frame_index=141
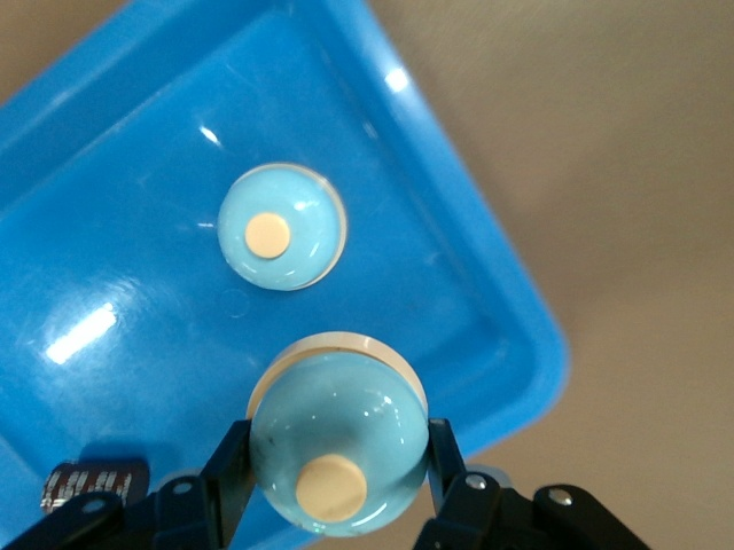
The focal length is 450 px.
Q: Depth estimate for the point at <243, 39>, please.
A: 8.5 in
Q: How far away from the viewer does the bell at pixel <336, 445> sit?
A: 4.8 in
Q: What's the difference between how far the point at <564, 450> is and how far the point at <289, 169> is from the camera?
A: 2.3 in
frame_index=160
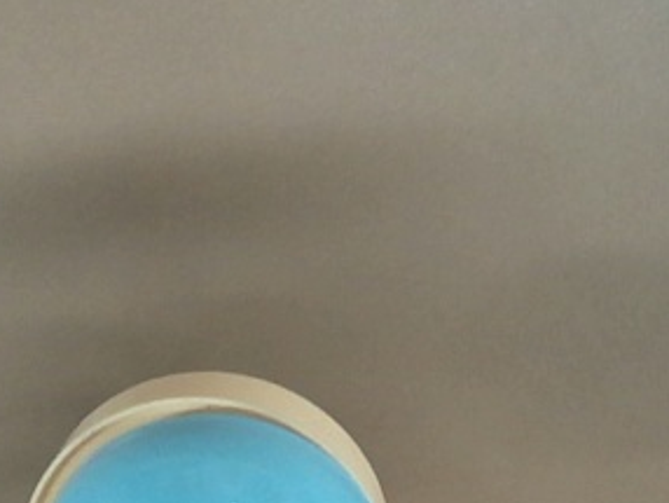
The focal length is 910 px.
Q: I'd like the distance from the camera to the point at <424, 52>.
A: 10.2 in
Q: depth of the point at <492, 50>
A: 10.2 in
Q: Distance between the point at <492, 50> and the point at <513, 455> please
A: 4.9 in
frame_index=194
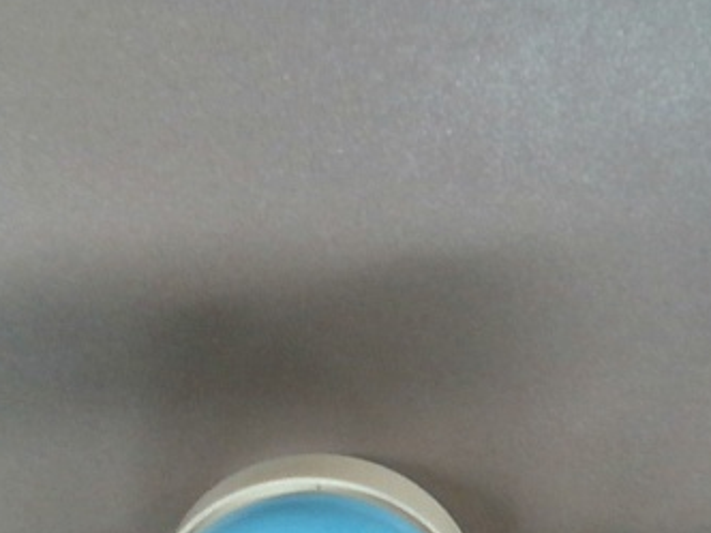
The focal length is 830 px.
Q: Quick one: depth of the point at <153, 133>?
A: 5.9 in
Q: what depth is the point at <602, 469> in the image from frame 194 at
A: 5.9 in
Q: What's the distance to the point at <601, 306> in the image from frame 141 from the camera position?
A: 9.7 in
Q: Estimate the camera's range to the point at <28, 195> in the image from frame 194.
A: 6.0 in
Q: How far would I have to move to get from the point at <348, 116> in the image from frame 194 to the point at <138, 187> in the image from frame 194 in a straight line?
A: 1.6 in
